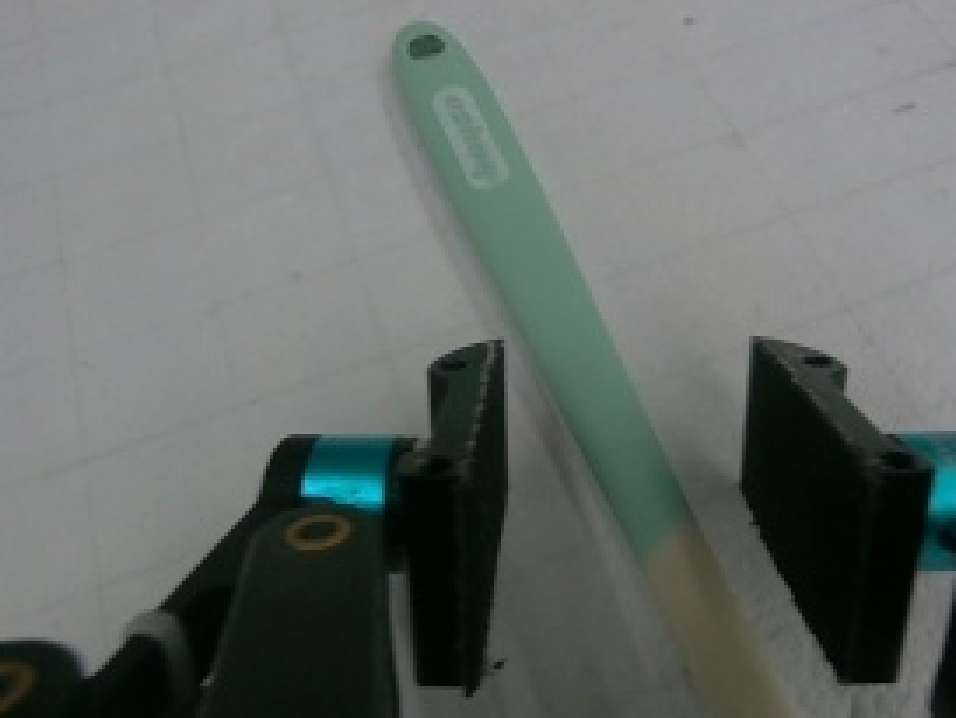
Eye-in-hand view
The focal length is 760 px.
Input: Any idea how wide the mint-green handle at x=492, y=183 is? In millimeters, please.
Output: 13 millimeters
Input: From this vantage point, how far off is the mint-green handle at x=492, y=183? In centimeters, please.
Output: 12.8 centimeters
